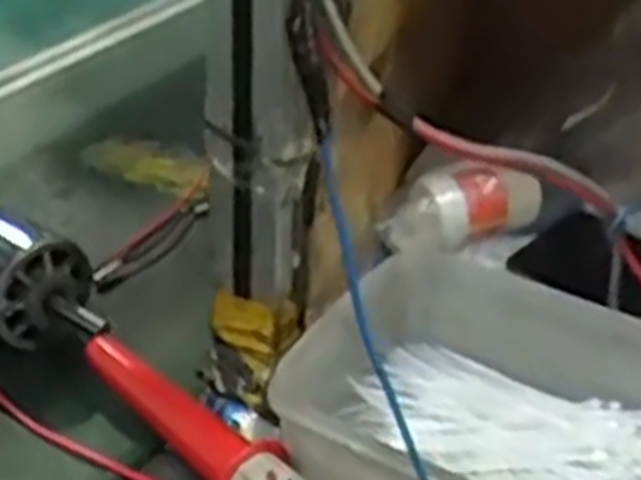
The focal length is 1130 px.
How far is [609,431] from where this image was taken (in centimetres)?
57.0

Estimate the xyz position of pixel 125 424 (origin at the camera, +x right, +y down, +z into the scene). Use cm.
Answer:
(-10.3, 9.8, 59.2)

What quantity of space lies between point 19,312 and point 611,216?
1.090 feet

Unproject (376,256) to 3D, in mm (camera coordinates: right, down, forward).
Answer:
(34, 10, 687)

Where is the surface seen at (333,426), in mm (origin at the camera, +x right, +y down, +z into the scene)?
(6, 84, 505)

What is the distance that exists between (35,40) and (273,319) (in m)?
0.630

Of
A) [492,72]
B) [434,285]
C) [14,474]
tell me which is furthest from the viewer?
[492,72]

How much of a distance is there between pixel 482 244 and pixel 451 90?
0.417 ft

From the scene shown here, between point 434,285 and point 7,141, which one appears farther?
point 7,141

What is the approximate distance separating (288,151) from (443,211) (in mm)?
177

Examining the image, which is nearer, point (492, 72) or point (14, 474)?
point (14, 474)

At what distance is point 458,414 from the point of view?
595 millimetres

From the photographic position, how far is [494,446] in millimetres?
577

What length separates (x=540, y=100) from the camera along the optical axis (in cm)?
73.1

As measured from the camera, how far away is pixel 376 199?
2.213ft

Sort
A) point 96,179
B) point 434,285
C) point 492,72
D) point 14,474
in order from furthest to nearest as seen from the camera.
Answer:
point 96,179, point 492,72, point 434,285, point 14,474

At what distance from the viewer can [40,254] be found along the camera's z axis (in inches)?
25.53

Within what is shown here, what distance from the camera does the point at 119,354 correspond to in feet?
2.011

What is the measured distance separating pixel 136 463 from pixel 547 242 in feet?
0.991

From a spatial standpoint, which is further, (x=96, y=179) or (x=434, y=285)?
(x=96, y=179)

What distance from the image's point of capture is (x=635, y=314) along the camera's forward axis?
568mm

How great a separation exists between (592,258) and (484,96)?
135 mm

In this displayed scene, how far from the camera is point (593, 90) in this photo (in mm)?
707
